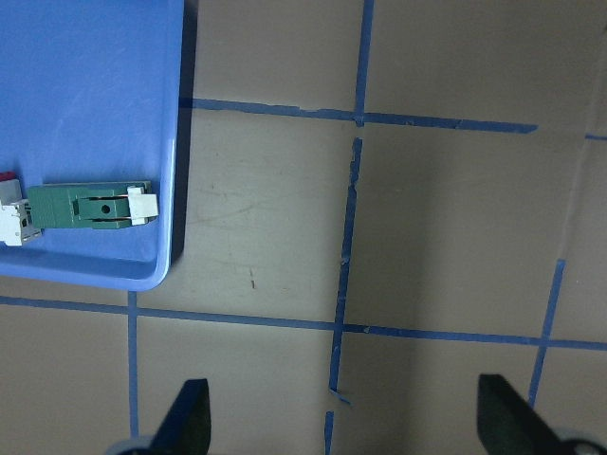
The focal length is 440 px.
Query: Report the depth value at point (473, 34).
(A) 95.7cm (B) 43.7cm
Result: B
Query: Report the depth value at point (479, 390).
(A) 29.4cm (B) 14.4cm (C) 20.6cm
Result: B
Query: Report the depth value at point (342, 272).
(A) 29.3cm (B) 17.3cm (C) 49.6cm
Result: C
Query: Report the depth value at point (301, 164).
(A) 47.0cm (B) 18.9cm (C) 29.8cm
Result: A
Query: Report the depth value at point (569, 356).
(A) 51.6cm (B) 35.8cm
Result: A
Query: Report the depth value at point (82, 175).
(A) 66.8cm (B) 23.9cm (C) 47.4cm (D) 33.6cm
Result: C
